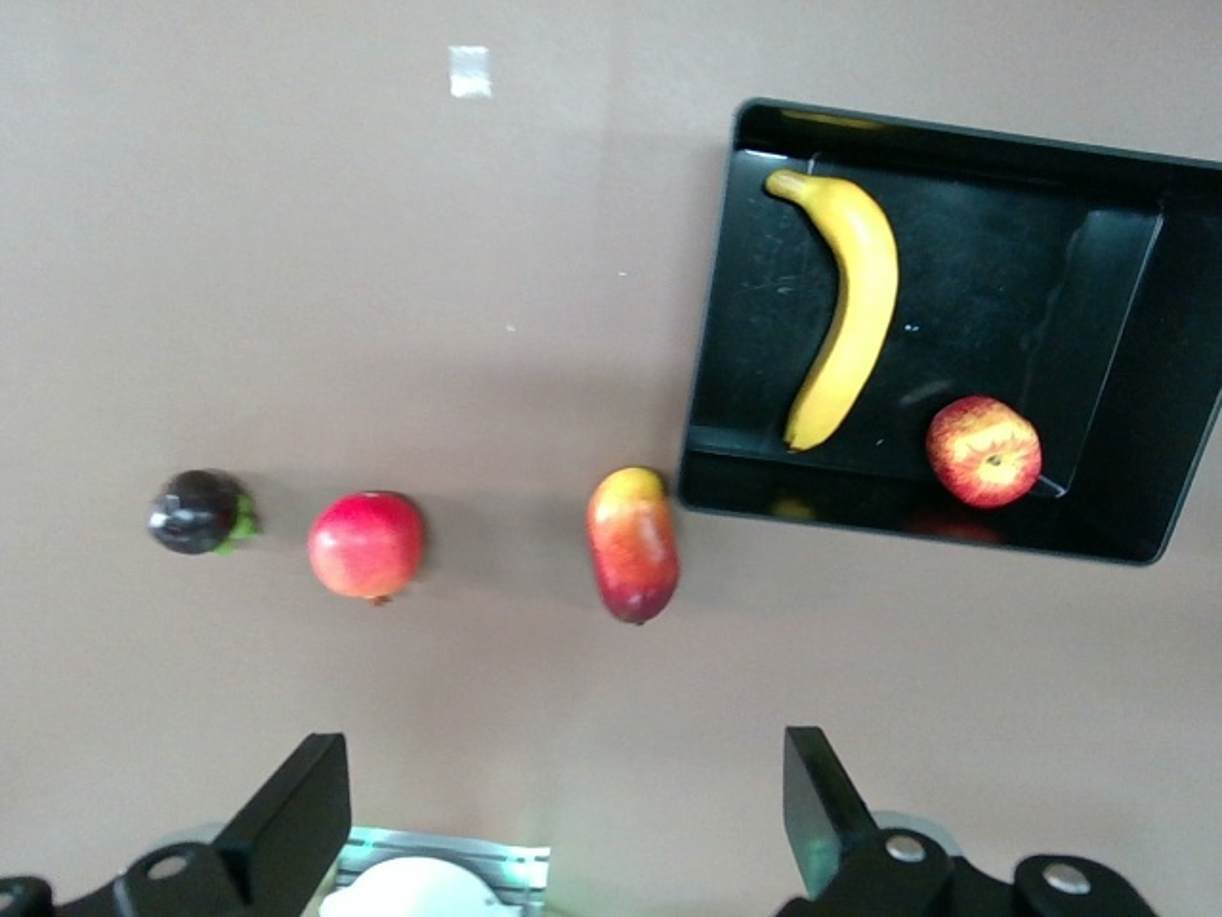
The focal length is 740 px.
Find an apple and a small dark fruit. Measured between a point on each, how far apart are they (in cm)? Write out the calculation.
Apple: at (982, 451), depth ≈ 48.9 cm
Small dark fruit: at (199, 514), depth ≈ 53.6 cm
Offset in the image plane ≈ 54.8 cm
Depth offset = 53.6 - 48.9 = 4.7 cm
Total distance = sqrt(offset in the image plane^2 + depth offset^2) = sqrt(54.8^2 + 4.7^2) = 55.0 cm
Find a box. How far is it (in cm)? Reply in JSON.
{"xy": [993, 251], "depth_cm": 51.2}
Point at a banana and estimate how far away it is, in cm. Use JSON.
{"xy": [842, 302], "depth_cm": 49.9}
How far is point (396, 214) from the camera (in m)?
0.513
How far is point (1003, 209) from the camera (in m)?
0.503
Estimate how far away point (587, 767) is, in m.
0.661
